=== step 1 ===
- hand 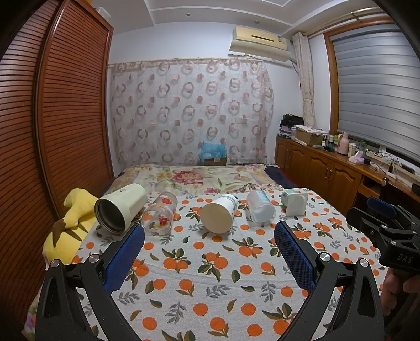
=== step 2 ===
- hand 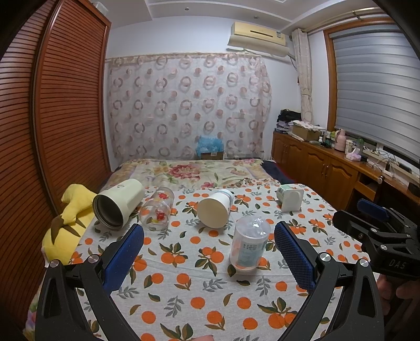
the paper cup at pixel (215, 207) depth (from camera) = 32.5 cm.
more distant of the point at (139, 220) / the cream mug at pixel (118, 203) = The point at (139, 220).
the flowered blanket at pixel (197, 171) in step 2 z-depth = 135.6 cm.
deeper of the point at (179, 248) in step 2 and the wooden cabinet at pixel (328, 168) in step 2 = The wooden cabinet at pixel (328, 168) in step 2.
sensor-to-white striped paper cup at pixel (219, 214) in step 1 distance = 31.8 cm.
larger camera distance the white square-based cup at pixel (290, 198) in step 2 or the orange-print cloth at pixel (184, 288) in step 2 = The white square-based cup.
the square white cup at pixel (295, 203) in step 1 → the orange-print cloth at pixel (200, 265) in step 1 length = 28.1 cm.
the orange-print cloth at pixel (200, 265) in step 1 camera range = 25.4 cm.
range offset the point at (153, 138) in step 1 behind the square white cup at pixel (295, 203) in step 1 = 171.3 cm.
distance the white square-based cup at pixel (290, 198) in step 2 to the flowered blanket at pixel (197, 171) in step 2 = 102.9 cm.
